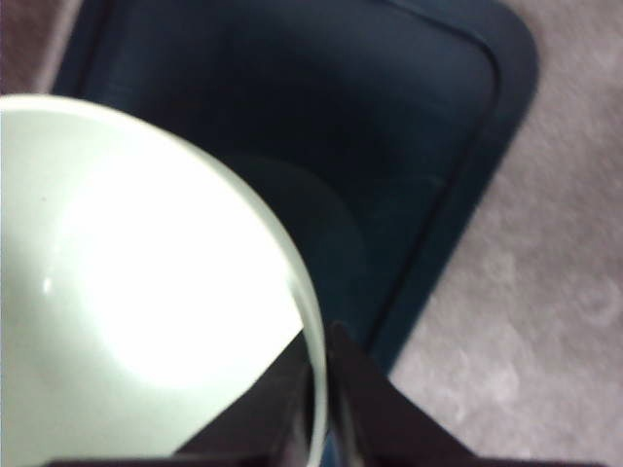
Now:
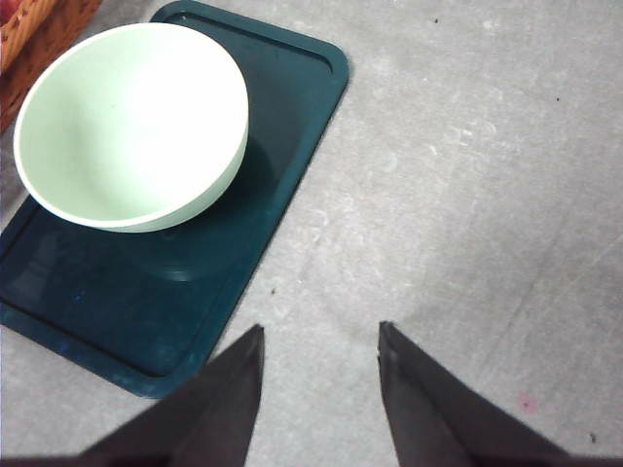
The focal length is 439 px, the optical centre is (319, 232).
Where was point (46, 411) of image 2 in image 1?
out of view
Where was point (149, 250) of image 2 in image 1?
hidden
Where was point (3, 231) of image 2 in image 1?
out of view
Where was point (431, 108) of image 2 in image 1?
out of view
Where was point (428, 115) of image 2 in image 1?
out of view
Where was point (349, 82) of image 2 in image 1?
[534, 100]
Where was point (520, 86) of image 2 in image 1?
out of view
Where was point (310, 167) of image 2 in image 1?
[433, 301]
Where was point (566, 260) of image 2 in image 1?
out of view
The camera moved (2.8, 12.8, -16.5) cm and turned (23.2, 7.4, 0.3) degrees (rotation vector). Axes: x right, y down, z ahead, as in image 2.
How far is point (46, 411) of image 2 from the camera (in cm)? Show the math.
Same point in image 1: out of view, so can't triangulate
Depth ≈ 25.7 cm
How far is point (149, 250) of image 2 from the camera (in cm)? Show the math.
Same point in image 1: hidden, so can't triangulate
Depth ≈ 28.5 cm
